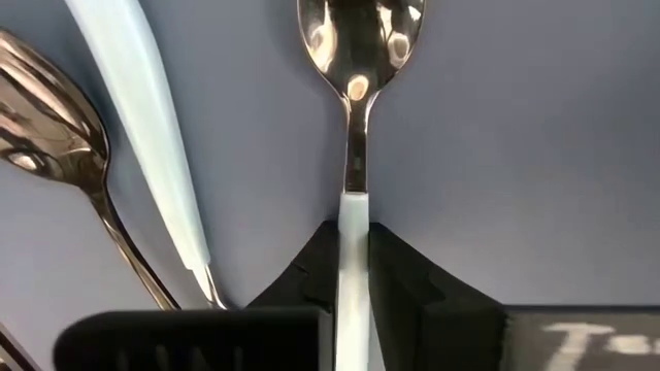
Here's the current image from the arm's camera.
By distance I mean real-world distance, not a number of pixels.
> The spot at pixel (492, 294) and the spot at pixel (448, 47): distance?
7.5 centimetres
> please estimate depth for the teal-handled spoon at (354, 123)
7.6 centimetres
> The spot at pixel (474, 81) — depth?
7.1 centimetres
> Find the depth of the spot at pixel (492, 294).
10.3 centimetres
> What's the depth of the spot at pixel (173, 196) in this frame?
8.2 centimetres
